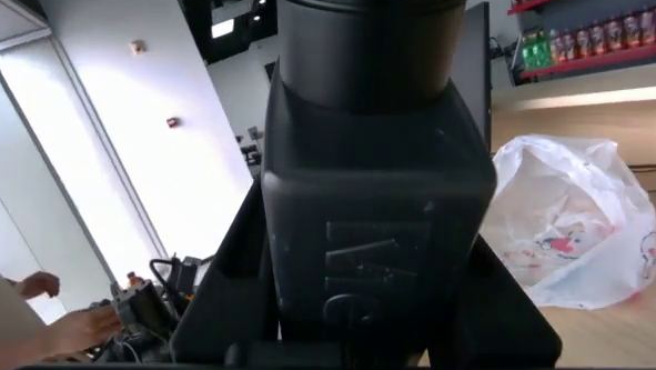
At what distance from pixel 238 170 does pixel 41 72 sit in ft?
5.538

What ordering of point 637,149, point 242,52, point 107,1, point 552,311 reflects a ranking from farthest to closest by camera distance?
point 242,52 > point 107,1 > point 637,149 > point 552,311

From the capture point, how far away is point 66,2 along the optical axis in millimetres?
2746

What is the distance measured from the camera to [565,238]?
54.4 cm

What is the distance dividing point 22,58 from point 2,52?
0.398 feet

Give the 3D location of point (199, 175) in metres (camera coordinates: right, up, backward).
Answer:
(-1.161, 0.089, -3.265)

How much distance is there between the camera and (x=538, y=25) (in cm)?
232.8

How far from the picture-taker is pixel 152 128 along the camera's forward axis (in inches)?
121.35

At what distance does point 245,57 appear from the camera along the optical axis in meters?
4.956

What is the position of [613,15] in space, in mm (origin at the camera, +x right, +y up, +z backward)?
(1522, 908, -1965)

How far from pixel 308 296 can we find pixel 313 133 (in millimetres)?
32

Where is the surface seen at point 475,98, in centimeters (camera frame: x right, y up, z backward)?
(26.9, 15.7, -66.6)

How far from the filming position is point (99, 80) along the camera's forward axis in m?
2.894

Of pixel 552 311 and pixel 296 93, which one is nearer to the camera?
pixel 296 93

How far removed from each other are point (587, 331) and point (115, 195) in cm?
336.0

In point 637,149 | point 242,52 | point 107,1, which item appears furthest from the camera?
point 242,52

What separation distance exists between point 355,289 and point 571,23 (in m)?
2.703

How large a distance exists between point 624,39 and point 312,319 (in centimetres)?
237.1

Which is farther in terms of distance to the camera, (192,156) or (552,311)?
(192,156)

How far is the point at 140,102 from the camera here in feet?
9.907

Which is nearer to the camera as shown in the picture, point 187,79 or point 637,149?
point 637,149

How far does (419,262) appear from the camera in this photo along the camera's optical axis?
0.214 ft

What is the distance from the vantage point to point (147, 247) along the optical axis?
3177mm
